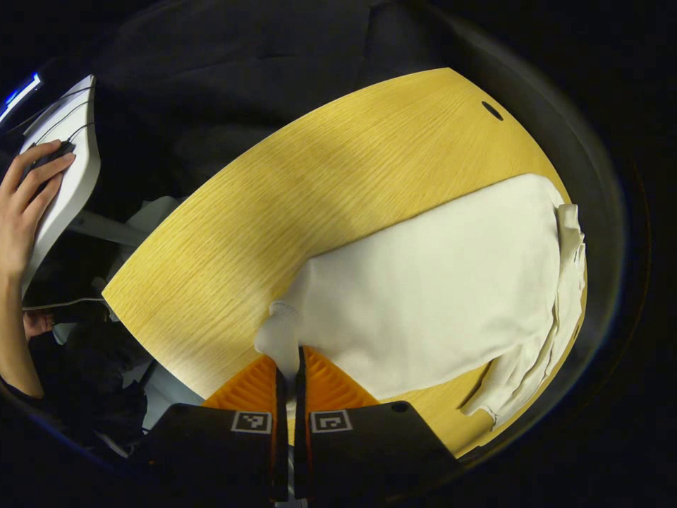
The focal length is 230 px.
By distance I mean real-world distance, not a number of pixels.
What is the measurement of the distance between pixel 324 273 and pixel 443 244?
100 mm

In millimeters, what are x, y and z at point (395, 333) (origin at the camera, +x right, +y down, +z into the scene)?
(43, 64, 151)

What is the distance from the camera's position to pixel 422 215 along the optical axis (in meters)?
0.166

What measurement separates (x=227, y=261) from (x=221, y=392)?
89 mm

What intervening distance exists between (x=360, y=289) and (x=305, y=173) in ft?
0.316

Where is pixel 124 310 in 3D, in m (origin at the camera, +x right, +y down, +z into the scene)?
(-0.151, 0.046, 0.102)

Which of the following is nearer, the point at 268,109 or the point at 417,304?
the point at 417,304

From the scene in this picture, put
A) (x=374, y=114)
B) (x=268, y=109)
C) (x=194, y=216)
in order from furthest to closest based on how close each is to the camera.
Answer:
(x=268, y=109), (x=374, y=114), (x=194, y=216)

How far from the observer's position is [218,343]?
0.397 ft

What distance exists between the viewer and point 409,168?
171 millimetres

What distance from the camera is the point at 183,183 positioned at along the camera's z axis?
0.767 meters

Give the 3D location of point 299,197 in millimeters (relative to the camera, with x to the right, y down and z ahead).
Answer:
(-25, -43, 144)

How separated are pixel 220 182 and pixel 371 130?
13.3cm

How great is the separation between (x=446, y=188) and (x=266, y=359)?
0.206 meters

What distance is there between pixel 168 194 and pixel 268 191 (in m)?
0.988

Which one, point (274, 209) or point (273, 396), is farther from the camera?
point (274, 209)

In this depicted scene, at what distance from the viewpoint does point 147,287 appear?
0.110 m

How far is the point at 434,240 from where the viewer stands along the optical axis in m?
0.166

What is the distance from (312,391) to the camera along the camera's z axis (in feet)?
0.288

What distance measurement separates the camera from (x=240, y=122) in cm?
59.3

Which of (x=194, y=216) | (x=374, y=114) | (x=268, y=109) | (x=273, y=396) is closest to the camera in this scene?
(x=273, y=396)

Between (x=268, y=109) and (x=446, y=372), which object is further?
(x=268, y=109)

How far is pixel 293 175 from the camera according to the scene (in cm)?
14.4
